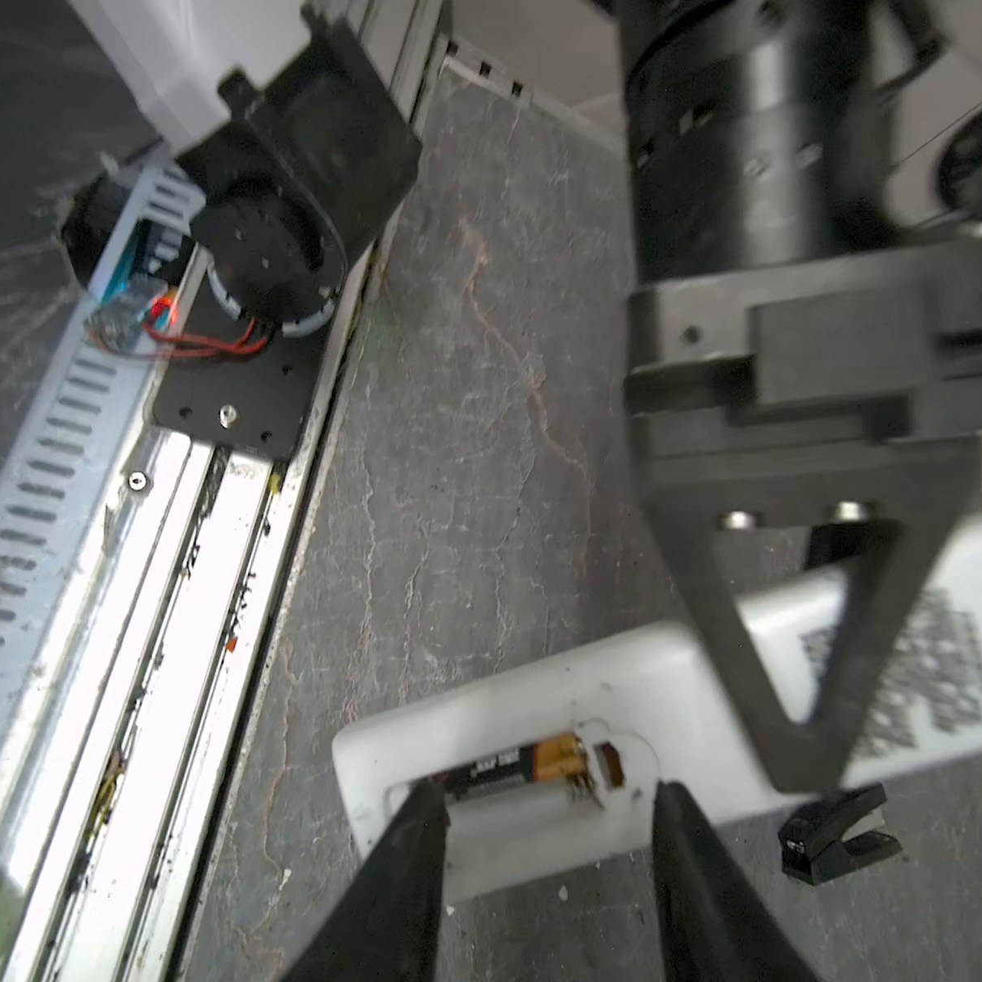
Moving rightward in the image from the metal rail at (82, 596), is the gripper heading away from or toward the white remote control at (650, 706)? Answer: toward
Which arrow key, right or left, moves a cursor on this image from the white remote control at (650, 706) toward the metal rail at (82, 596)? Answer: left
Would the metal rail at (82, 596) need a longer hook than the batteries at (524, 770) to pull it in to the camera? Answer: yes
